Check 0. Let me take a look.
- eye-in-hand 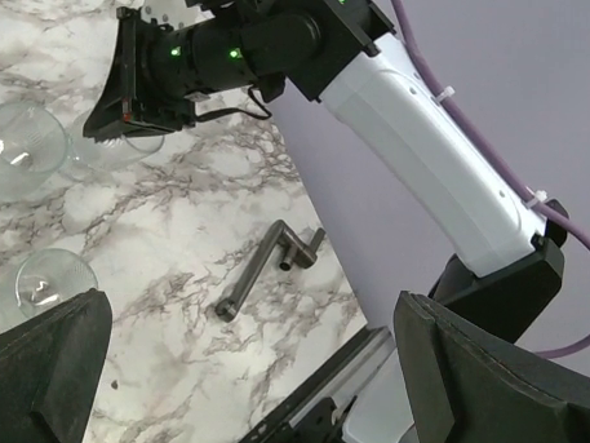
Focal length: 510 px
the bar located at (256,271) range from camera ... 27.4 in.
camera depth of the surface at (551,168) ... 26.7 in.
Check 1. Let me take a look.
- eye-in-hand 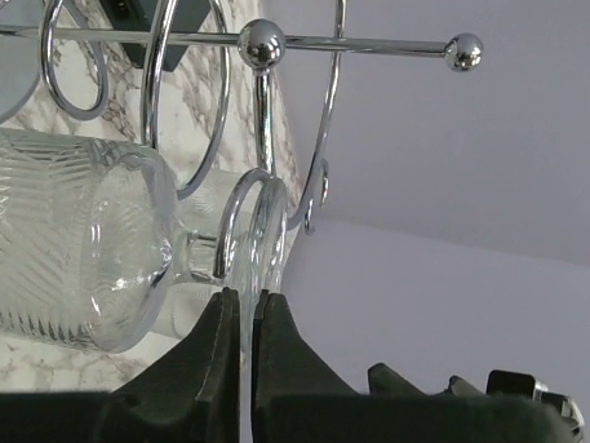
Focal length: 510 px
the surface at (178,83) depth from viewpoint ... 22.1 in.
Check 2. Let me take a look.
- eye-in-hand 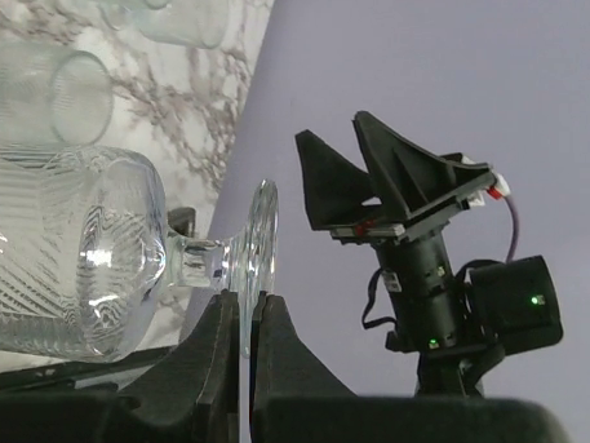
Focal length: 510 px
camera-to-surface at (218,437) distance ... 3.0 in.
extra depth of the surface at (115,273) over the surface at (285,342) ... 1.0 in.
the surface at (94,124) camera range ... 14.5 in.
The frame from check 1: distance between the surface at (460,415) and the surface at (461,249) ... 42.3 in.
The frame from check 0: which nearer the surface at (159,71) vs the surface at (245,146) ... The surface at (159,71).
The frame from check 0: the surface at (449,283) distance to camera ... 15.8 in.
